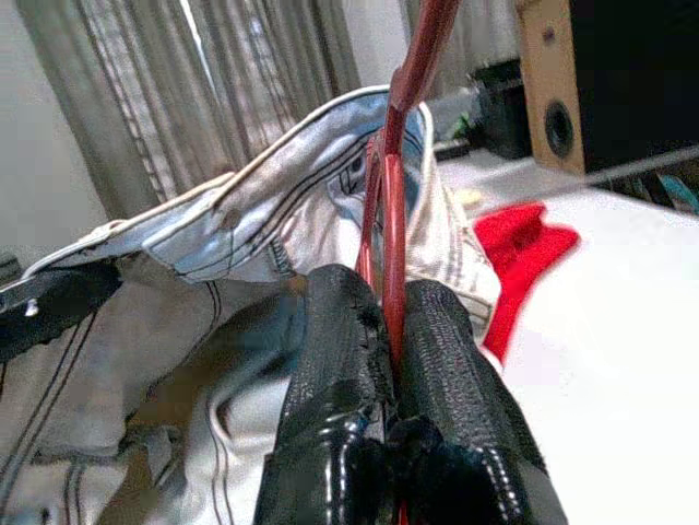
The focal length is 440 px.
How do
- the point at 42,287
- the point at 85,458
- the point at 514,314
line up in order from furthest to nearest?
the point at 514,314 → the point at 85,458 → the point at 42,287

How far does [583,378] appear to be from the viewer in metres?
0.32

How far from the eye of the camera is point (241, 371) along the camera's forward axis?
329mm

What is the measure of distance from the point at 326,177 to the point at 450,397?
17.2 cm

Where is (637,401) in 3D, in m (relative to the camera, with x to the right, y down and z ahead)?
(0.186, 0.096, 0.289)

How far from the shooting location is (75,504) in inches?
9.92

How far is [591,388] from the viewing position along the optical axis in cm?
31.1

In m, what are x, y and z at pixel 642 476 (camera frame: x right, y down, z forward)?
(0.157, 0.120, 0.240)

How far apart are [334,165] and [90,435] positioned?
8.55 inches

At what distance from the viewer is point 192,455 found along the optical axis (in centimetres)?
28.9

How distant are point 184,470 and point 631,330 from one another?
13.99 inches

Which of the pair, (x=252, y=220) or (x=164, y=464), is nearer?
(x=252, y=220)

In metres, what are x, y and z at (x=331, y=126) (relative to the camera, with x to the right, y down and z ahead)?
(-0.011, -0.061, 0.206)

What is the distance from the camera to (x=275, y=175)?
0.683ft

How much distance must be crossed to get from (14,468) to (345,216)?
0.740 feet

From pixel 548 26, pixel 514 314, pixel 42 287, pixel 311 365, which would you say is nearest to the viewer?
pixel 311 365

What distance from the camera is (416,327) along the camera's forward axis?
3.00 inches

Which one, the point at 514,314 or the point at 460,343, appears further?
the point at 514,314

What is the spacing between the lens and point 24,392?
0.22 metres

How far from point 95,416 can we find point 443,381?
10.68 inches

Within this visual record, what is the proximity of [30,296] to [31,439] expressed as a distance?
0.10 meters

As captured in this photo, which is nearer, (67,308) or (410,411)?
(410,411)

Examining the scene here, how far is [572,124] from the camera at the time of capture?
760 mm
